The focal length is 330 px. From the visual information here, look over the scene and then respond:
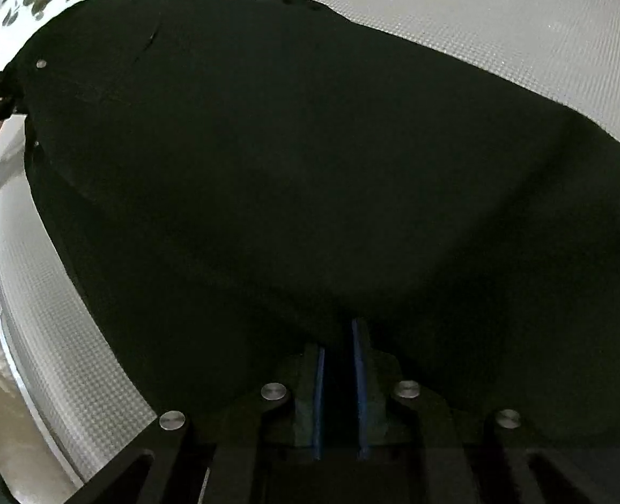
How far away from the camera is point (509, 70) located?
0.435ft

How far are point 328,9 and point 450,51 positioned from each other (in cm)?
7.8

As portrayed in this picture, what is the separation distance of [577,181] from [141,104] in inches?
9.50

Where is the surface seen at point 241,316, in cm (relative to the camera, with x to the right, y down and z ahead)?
(-2.7, 2.5, 12.6)

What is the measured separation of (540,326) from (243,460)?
0.105 m

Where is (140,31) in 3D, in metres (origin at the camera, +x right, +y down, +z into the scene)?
(-0.143, -0.175, 0.199)

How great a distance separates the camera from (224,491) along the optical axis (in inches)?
1.82

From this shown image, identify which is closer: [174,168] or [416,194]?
[416,194]

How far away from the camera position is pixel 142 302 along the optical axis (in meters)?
0.139

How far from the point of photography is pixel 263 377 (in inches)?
4.53

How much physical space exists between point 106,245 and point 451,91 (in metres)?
0.191

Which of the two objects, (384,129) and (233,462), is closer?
(233,462)

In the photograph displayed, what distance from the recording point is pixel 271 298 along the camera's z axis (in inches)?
4.96

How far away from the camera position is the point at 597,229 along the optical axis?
0.097 meters

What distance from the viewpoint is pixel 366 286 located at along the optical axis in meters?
0.119

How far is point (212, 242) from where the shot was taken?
0.456ft

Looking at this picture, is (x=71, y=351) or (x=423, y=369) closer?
(x=423, y=369)

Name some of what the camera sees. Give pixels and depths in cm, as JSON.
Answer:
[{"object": "pants", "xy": [315, 177], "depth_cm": 13.6}]
